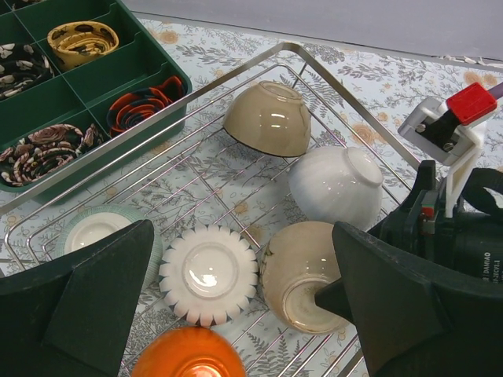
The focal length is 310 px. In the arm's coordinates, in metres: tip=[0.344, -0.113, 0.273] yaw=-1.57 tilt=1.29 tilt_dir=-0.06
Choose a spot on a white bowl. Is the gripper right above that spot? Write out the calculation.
White bowl: at (208, 271)
Spot straight below the gripper: (210, 276)
Offset right in the image ≈ -0.002 m
Offset up in the image ≈ 0.006 m
Image right, in the arm's axes = (cos(yaw), sin(yaw)) = (cos(-1.57), sin(-1.57)) = (0.001, -1.000)
Image up, in the arm's axes = (-sin(yaw), cos(yaw)) = (1.000, 0.001)
Move = offset right × image right + offset up × image up = -0.002 × (0.001, -1.000) + 0.006 × (1.000, 0.001) = (0.006, 0.002) m
Goal = tip + move = (0.344, -0.113) + (0.006, 0.002) = (0.350, -0.111) m
Length of the move = √(0.006² + 0.002²) = 0.006 m
Lined up (within 0.02 m)? 0.006 < 0.02, so yes
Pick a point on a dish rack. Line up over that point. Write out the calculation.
Dish rack: at (201, 177)
Spot straight below the gripper: (210, 276)
Offset right in the image ≈ -0.013 m
Offset up in the image ≈ 0.131 m
Image right, in the arm's axes = (cos(yaw), sin(yaw)) = (cos(-1.57), sin(-1.57)) = (0.001, -1.000)
Image up, in the arm's axes = (-sin(yaw), cos(yaw)) = (1.000, 0.001)
Move = offset right × image right + offset up × image up = -0.013 × (0.001, -1.000) + 0.131 × (1.000, 0.001) = (0.131, 0.013) m
Goal = tip + move = (0.344, -0.113) + (0.131, 0.013) = (0.475, -0.100) m
Length of the move = √(0.131² + 0.013²) = 0.132 m
Lined up before the move (within 0.02 m)? 0.132 ≥ 0.02, so no
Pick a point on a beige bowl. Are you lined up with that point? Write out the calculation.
Beige bowl: at (268, 118)
Spot straight below the gripper: (210, 276)
Offset right in the image ≈ 0.052 m
Offset up in the image ≈ 0.167 m
Image right, in the arm's axes = (cos(yaw), sin(yaw)) = (cos(-1.57), sin(-1.57)) = (0.001, -1.000)
Image up, in the arm's axes = (-sin(yaw), cos(yaw)) = (1.000, 0.001)
Move = offset right × image right + offset up × image up = 0.052 × (0.001, -1.000) + 0.167 × (1.000, 0.001) = (0.167, -0.052) m
Goal = tip + move = (0.344, -0.113) + (0.167, -0.052) = (0.511, -0.165) m
Length of the move = √(0.167² + (-0.052)²) = 0.175 m
Lined up (within 0.02 m)? 0.175 ≥ 0.02, so no
